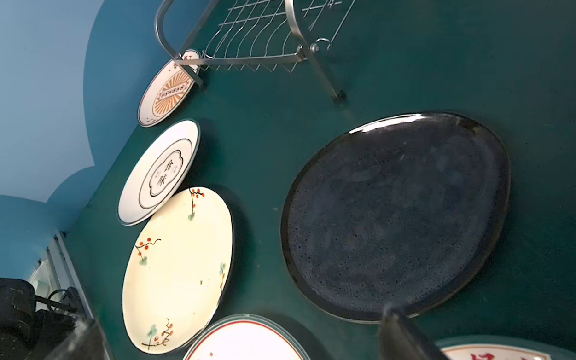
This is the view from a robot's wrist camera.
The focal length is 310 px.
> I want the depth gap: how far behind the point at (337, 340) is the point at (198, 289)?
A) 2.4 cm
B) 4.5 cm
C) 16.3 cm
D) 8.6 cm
D
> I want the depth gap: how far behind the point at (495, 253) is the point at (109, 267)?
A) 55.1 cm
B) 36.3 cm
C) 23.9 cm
C
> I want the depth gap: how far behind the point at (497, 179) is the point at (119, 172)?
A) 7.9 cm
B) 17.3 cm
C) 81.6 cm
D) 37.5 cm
D
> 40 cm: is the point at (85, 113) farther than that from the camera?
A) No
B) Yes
B
